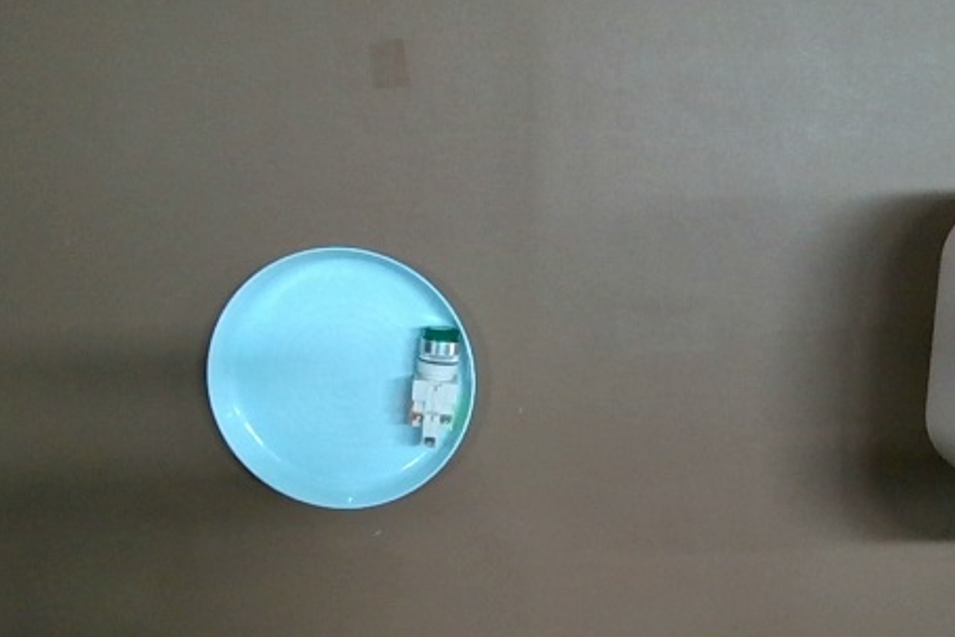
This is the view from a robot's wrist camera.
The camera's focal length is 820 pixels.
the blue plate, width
18.5 centimeters
